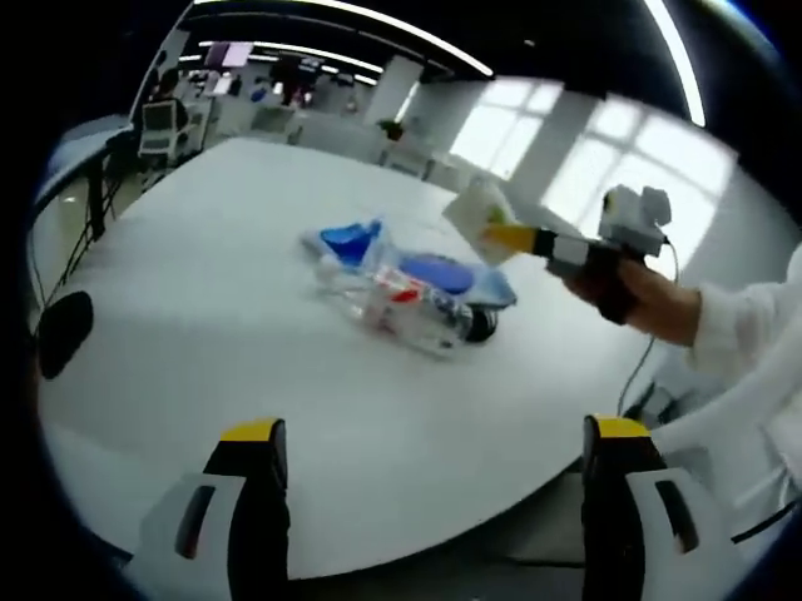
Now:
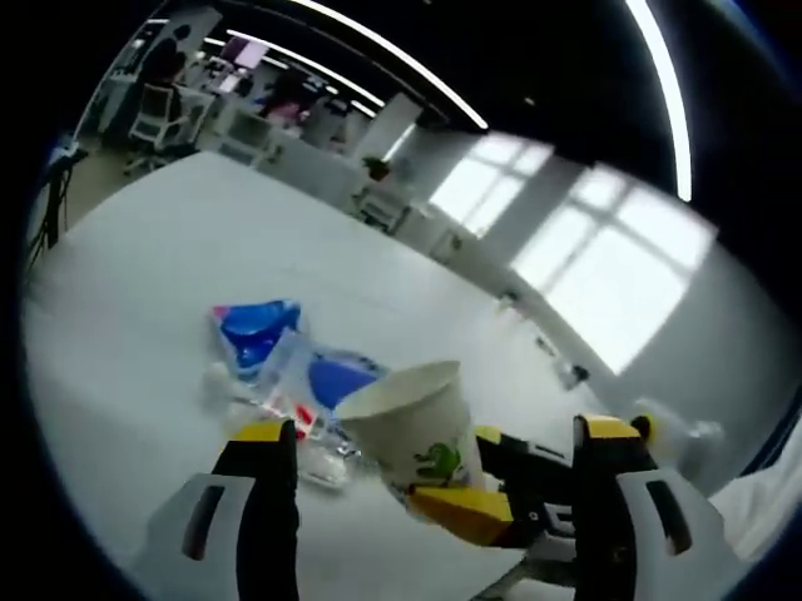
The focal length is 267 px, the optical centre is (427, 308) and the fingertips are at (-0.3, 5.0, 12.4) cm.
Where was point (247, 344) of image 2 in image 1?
[342, 252]
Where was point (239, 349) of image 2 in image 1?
[338, 254]
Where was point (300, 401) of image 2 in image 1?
[407, 276]
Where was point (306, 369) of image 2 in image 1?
[398, 265]
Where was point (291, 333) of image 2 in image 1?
[377, 241]
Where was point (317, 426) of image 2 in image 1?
[425, 295]
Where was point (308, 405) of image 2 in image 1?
[414, 279]
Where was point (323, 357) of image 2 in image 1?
[408, 258]
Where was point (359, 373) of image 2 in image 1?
[443, 266]
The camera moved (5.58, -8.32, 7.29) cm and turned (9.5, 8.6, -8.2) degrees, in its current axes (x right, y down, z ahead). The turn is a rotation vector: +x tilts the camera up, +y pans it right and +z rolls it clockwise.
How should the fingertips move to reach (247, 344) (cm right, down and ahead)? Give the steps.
Same point in image 1: (342, 252)
Lens distortion: too large to triangulate
Depth by eye ≈ 26.2 cm
Right of the camera ≈ -21.4 cm
Down from the camera ≈ 4.4 cm
Offset = (right, down, depth) − fingertips = (-21.4, 4.4, 26.2) − (-0.3, 5.0, 12.4) = (-21.1, -0.6, 13.8) cm
Between the fingers? no
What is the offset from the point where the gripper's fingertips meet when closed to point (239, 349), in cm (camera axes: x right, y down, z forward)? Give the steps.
Same point in image 1: (338, 254)
Lens distortion: too large to triangulate
Depth by eye ≈ 25.1 cm
Right of the camera ≈ -21.8 cm
Down from the camera ≈ 4.8 cm
Offset = (right, down, depth) − fingertips = (-21.8, 4.8, 25.1) − (-0.3, 5.0, 12.4) = (-21.5, -0.2, 12.7) cm
Between the fingers? no
